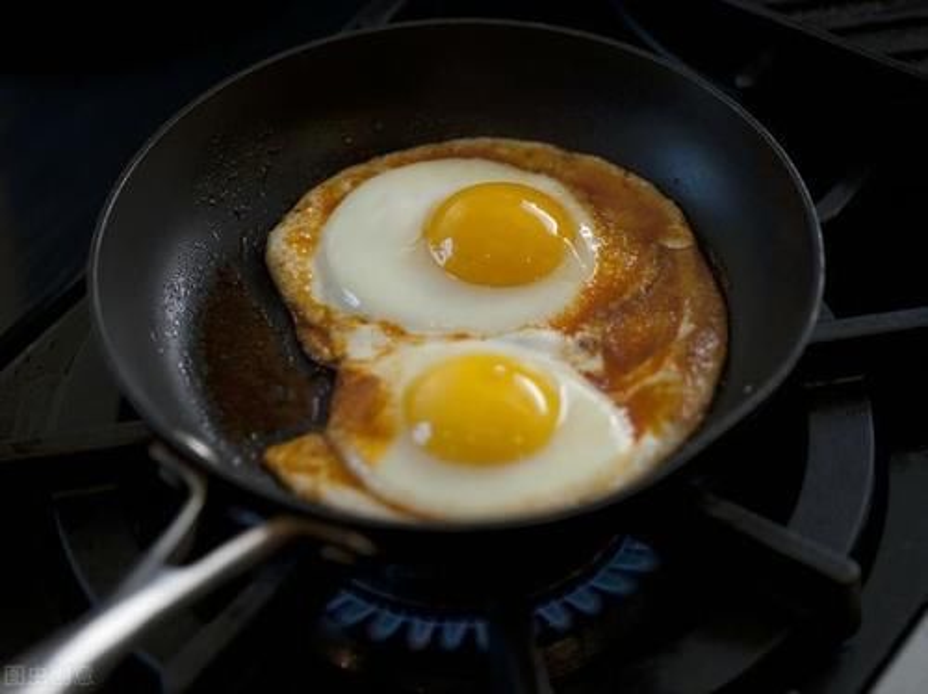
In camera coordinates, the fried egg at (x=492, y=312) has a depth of 54.2 centimetres.
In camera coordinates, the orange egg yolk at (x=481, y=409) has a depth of 48.4 centimetres.
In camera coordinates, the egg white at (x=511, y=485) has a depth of 48.0 centimetres.
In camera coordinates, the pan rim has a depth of 42.0 centimetres.
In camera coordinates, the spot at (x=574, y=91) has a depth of 59.7 centimetres.
